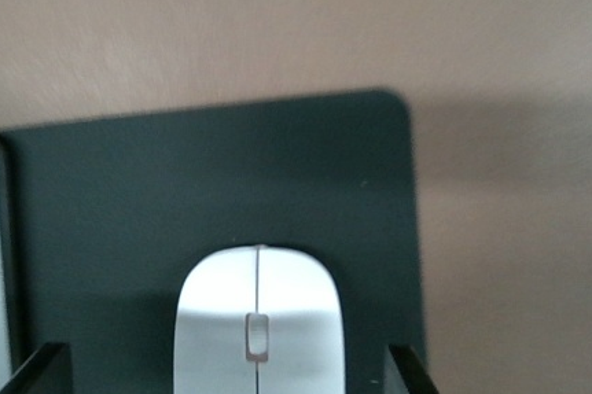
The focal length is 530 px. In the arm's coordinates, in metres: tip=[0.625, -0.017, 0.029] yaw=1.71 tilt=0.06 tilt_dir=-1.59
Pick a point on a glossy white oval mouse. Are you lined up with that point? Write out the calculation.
Glossy white oval mouse: at (257, 368)
Spot straight below the gripper: (233, 351)
Gap right in the picture ~ 0.007 m
Gap up in the picture ~ -0.005 m
Picture right, in the arm's axes = (cos(yaw), sin(yaw)) = (cos(1.71), sin(1.71)) = (-0.139, 0.990)
Picture up, in the arm's axes = (-sin(yaw), cos(yaw)) = (-0.990, -0.139)
Move = gap right * picture right + gap up * picture up = 0.007 * (-0.139, 0.990) + (-0.005) * (-0.990, -0.139) = (0.004, 0.008) m
Target = tip + move = (0.625, -0.017) + (0.004, 0.008) = (0.629, -0.009) m
Distance to move = sqrt(0.004**2 + 0.008**2) = 0.009 m
Lined up (within 0.02 m)? 0.009 < 0.02, so yes
